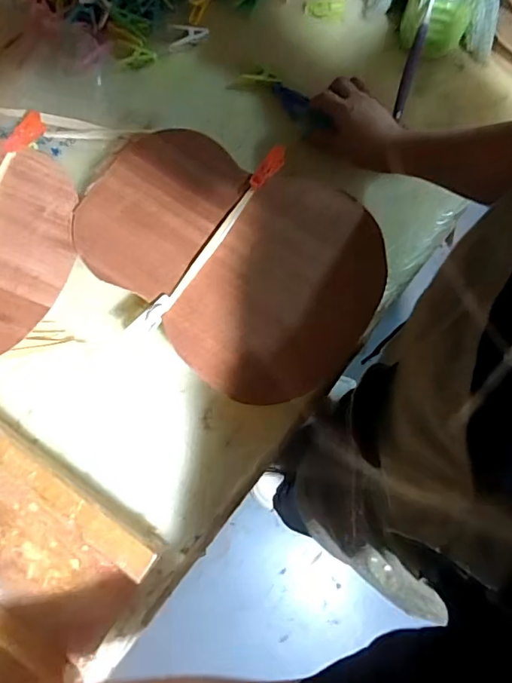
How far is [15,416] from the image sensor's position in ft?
1.791

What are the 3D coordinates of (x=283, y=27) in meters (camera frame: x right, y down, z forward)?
(0.037, -0.423, 0.682)

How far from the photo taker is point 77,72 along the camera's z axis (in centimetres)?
64.6

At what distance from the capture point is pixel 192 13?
0.669 meters

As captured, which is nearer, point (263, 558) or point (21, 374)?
point (21, 374)

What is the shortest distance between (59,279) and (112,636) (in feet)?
1.209

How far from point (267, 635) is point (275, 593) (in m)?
0.092

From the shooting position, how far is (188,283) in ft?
1.717

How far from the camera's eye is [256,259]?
1.756ft

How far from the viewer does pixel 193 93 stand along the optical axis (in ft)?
2.126

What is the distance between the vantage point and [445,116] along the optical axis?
0.653 meters

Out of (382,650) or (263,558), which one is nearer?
(382,650)

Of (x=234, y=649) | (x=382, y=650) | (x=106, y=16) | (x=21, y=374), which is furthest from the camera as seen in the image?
(x=234, y=649)

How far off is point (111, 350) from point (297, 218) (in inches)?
9.85

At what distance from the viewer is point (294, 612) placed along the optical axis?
122.7 cm

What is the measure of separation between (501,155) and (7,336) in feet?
1.700

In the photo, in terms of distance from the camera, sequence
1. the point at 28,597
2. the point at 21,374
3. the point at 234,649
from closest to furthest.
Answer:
the point at 28,597, the point at 21,374, the point at 234,649

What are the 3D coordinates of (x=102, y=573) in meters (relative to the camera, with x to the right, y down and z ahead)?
(-0.153, 0.231, 0.505)

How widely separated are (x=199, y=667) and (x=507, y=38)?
128.8 centimetres

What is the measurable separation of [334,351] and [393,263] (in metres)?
0.165

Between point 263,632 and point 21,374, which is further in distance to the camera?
point 263,632

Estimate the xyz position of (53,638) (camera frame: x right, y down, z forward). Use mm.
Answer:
(-195, 286, 487)

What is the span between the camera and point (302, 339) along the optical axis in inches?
20.54
